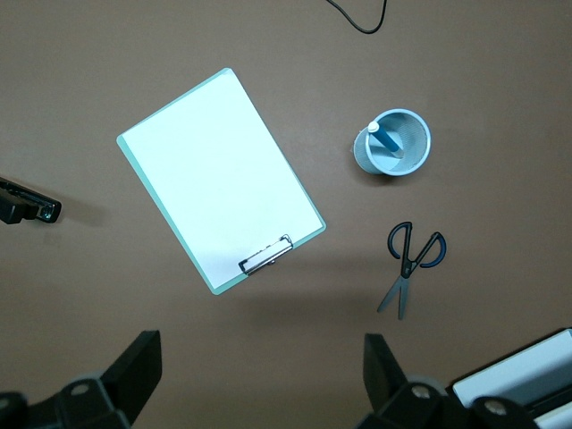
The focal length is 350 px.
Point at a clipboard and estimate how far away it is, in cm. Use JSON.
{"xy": [220, 174], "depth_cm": 56.7}
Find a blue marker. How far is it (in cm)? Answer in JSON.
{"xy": [386, 139], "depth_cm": 49.7}
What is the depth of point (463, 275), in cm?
57.5
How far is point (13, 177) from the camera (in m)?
0.572
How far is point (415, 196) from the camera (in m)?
0.568
